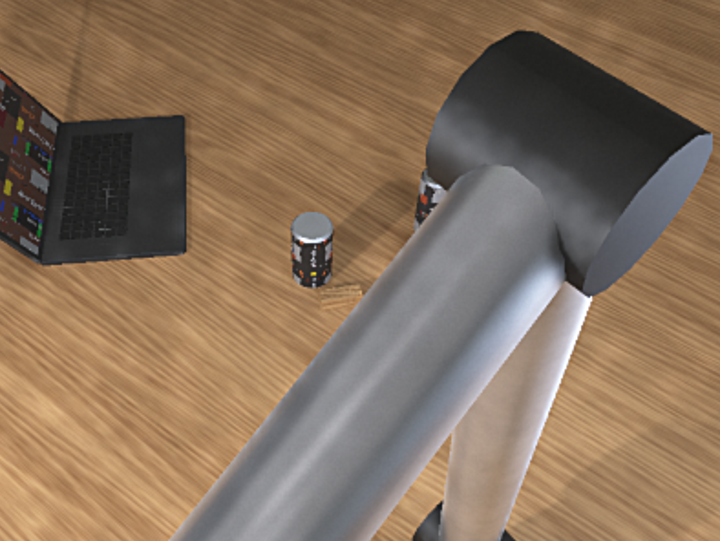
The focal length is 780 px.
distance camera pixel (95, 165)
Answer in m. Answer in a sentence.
It's 1.42 meters away.
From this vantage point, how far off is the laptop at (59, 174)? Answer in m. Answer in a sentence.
The camera is 1.40 meters from the laptop at (59, 174).
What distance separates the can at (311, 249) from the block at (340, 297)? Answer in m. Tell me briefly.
About 0.10 meters, straight-line.
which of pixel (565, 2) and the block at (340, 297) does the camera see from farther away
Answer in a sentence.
Pixel (565, 2) is the farther one.
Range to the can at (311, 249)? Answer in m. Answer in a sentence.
I'd estimate 1.20 meters.
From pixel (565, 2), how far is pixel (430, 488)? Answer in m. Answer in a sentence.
My estimate is 1.29 meters.
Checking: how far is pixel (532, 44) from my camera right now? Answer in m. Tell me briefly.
About 0.33 meters from the camera.
